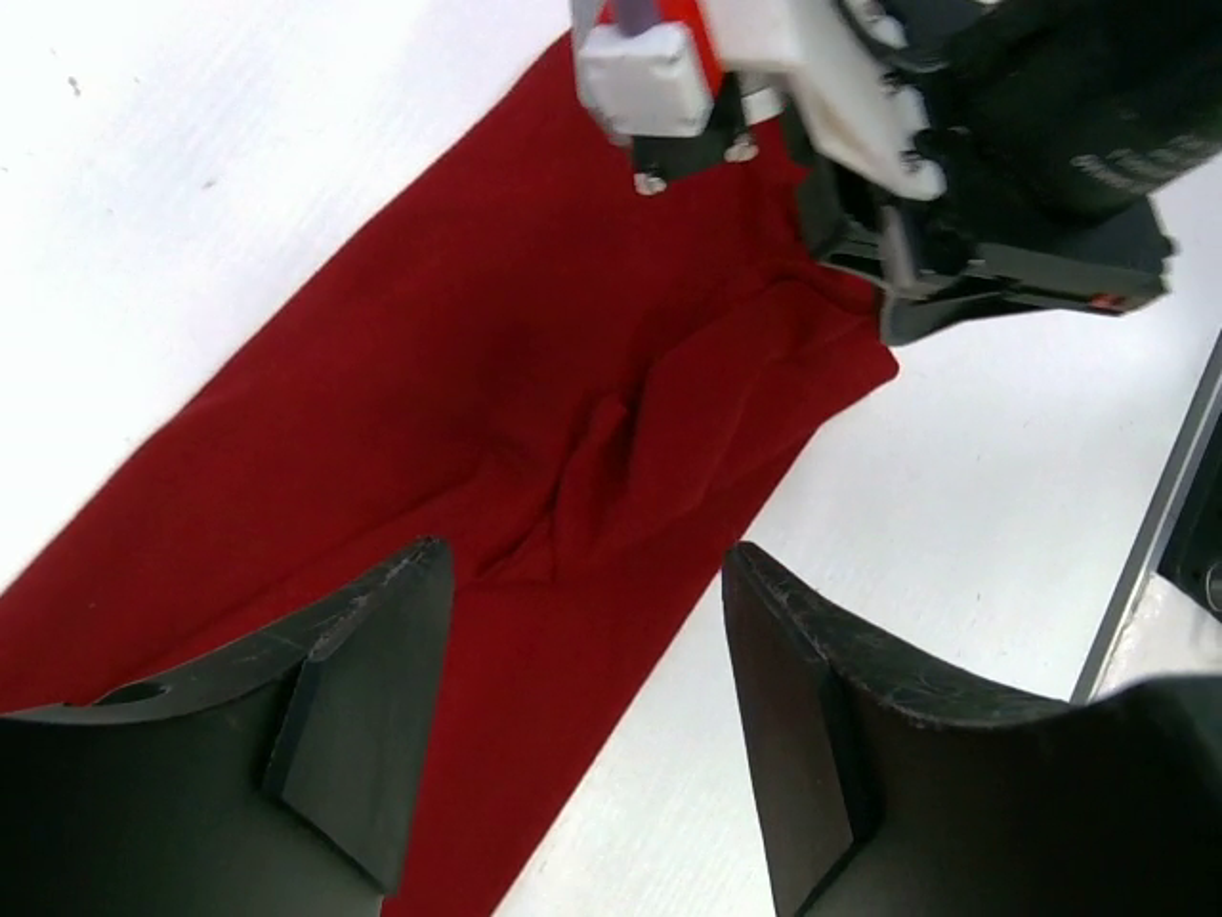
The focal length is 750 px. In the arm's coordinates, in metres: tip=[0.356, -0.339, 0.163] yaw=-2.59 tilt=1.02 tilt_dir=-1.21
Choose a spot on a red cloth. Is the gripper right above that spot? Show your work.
Red cloth: pixel (562, 373)
Going straight down, the gripper lands at: (493, 549)
Gap right in the picture ≈ 0.026 m
Gap up in the picture ≈ 0.067 m
Picture right, in the arm's axes = (cos(yaw), sin(yaw)) = (cos(-2.59), sin(-2.59)) = (-0.852, -0.524)
Picture up, in the arm's axes = (-sin(yaw), cos(yaw)) = (0.524, -0.852)
Move = gap right · picture right + gap up · picture up = 0.026 · (-0.852, -0.524) + 0.067 · (0.524, -0.852) = (0.013, -0.071) m
Target = tip + move = (0.356, -0.339) + (0.013, -0.071) = (0.369, -0.410) m
Length of the move = √(0.013² + (-0.071)²) = 0.072 m
Lined up (within 0.02 m)? 0.072 ≥ 0.02, so no
